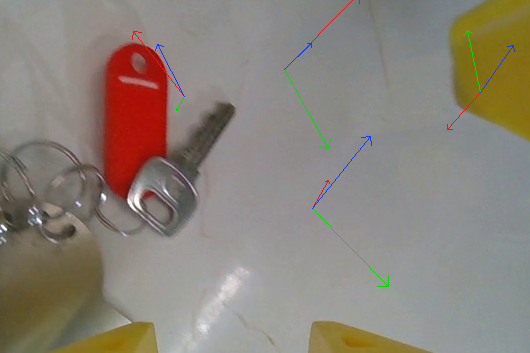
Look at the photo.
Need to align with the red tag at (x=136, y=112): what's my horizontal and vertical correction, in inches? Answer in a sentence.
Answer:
In the wrist camera view, aligning the jaws with the red tag at (x=136, y=112) takes a move of 1.2 inches to the left and 1.5 inches up.
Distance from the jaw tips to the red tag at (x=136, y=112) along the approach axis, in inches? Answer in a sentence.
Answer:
Along where the gripper points, the separation between its tips and the red tag at (x=136, y=112) is 2.1 inches.
